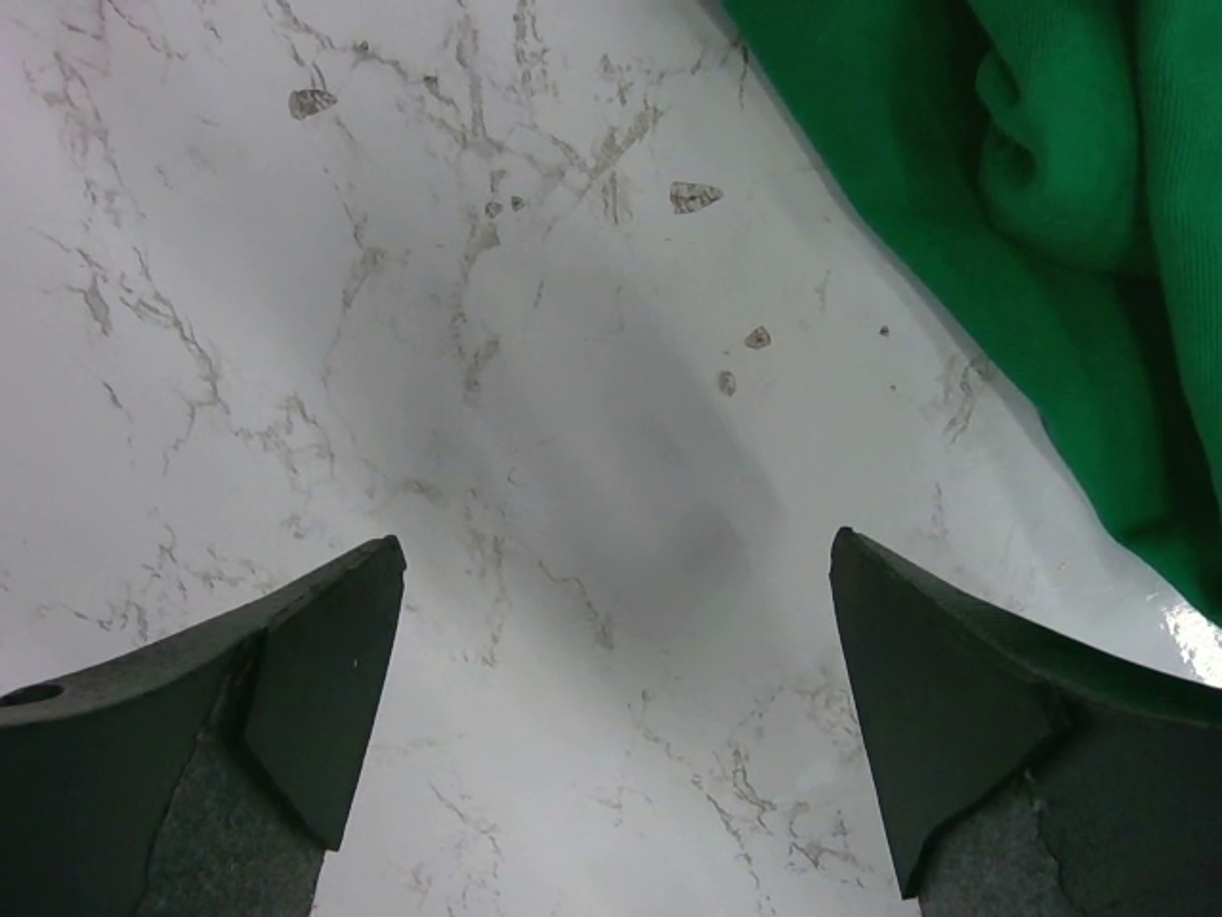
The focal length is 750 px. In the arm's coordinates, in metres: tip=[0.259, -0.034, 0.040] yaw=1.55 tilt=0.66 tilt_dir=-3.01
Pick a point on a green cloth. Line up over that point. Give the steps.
Green cloth: pixel (1028, 144)
Where the gripper would land: (631, 508)
Offset right in the image ≈ 0.067 m
Offset up in the image ≈ 0.073 m
Image right, in the arm's axes = (cos(yaw), sin(yaw)) = (cos(1.55), sin(1.55)) = (0.021, 1.000)
Image up, in the arm's axes = (-sin(yaw), cos(yaw)) = (-1.000, 0.021)
Move = offset right × image right + offset up × image up = 0.067 × (0.021, 1.000) + 0.073 × (-1.000, 0.021) = (-0.072, 0.069) m
New position = tip + move = (0.259, -0.034) + (-0.072, 0.069) = (0.187, 0.035) m
Length of the move = √((-0.072)² + 0.069²) = 0.100 m
Lined up before the move (within 0.02 m)? 0.100 ≥ 0.02, so no
